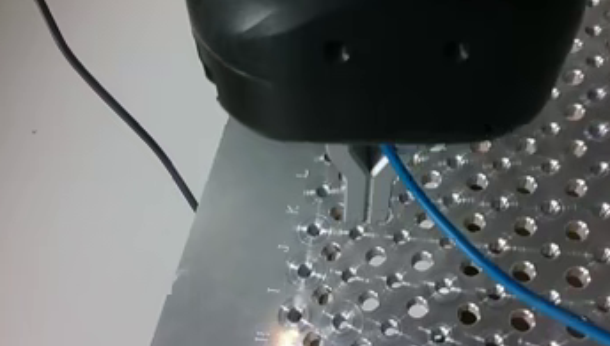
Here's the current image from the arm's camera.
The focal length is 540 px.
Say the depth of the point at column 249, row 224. 25.7 centimeters.
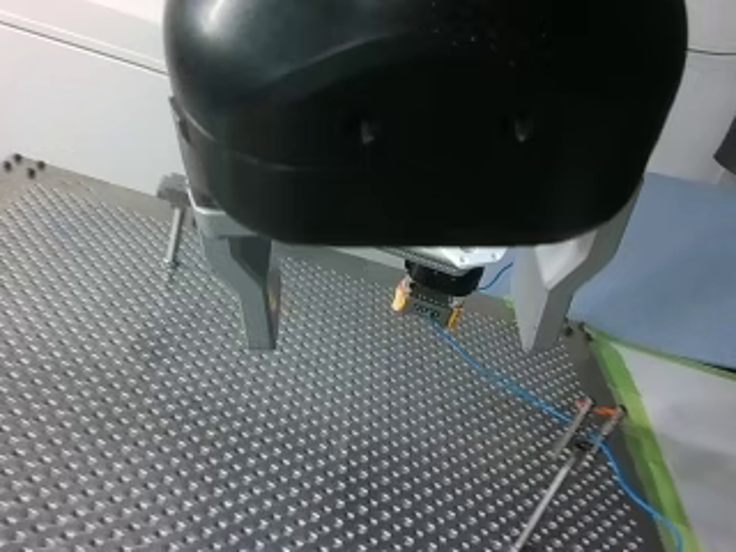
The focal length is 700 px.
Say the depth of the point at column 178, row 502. 52.8 centimeters.
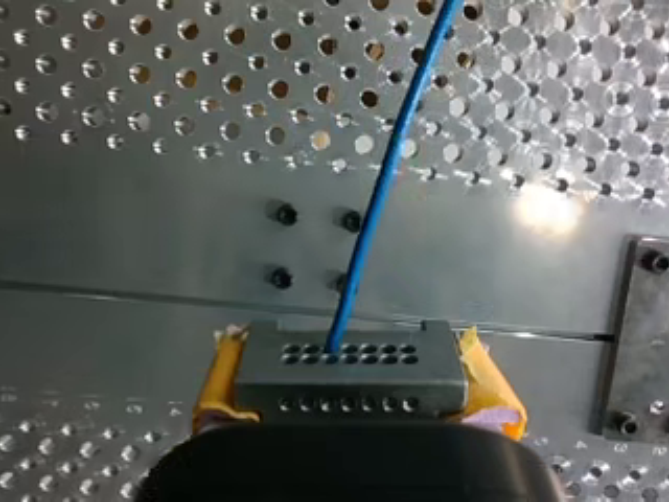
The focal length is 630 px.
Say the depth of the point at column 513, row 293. 29.6 centimeters.
